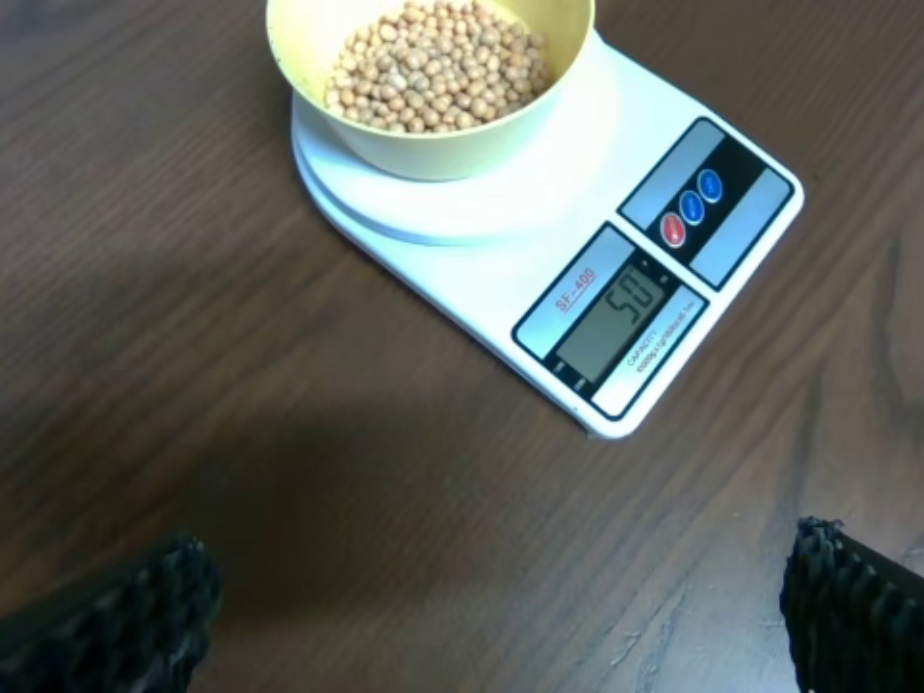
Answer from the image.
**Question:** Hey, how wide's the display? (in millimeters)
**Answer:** 19

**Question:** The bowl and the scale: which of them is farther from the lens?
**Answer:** scale

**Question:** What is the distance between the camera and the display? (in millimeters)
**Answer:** 257

